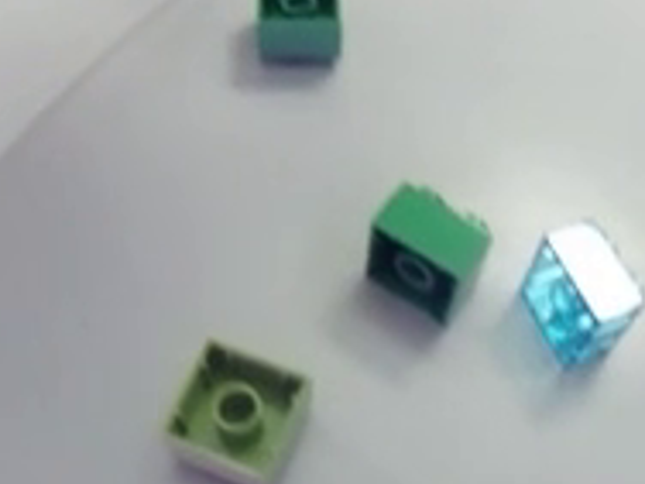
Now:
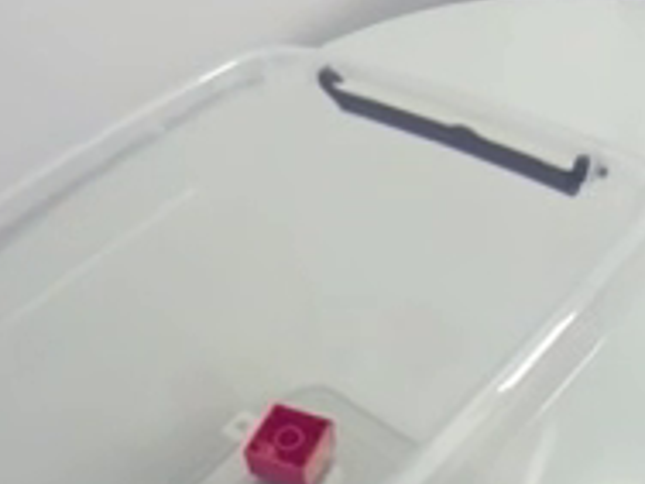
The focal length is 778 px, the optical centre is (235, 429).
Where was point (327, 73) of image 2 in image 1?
out of view
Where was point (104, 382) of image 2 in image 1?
out of view
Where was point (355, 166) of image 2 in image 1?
out of view
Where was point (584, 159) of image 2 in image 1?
out of view
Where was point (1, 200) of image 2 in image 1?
out of view
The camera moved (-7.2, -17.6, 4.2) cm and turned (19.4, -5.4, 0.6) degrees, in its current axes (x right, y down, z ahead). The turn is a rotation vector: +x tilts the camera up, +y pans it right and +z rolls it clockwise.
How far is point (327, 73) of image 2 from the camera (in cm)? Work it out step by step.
Same point in image 1: out of view, so can't triangulate
Depth by eye: about 28.4 cm
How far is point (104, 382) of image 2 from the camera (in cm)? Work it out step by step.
Same point in image 1: out of view, so can't triangulate
Depth by eye: about 31.8 cm
